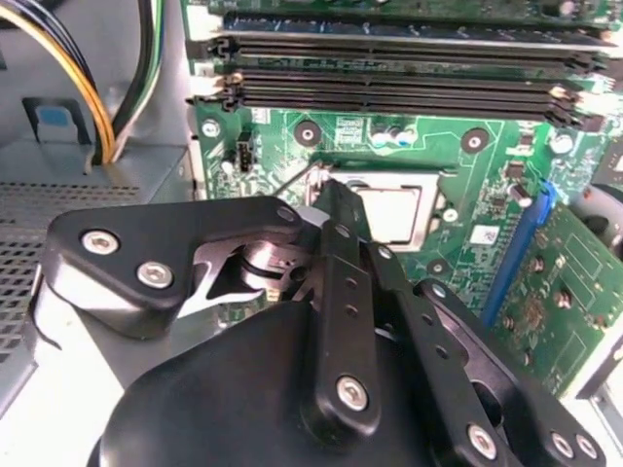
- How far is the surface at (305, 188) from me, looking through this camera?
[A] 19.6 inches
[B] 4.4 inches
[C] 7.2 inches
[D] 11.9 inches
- C
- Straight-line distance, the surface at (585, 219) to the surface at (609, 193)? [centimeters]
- 1.3 centimeters
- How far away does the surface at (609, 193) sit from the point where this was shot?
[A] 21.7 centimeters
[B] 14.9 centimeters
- B
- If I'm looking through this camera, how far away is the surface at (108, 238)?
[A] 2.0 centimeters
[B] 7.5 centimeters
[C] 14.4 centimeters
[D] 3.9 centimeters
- B
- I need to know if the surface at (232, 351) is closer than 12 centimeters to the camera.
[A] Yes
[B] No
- A
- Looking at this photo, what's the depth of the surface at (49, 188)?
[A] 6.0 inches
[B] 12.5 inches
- A
